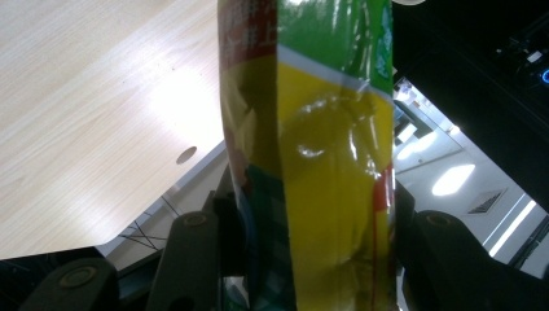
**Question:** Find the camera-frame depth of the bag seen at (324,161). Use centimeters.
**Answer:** 6 centimeters

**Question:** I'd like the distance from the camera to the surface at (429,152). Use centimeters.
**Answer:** 364 centimeters

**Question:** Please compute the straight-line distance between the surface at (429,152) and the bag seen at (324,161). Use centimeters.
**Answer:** 410 centimeters

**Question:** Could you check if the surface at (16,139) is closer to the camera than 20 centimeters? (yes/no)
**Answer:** no

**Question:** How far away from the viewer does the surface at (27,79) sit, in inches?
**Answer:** 9 inches

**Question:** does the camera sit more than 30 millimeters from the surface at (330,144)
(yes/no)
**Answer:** yes

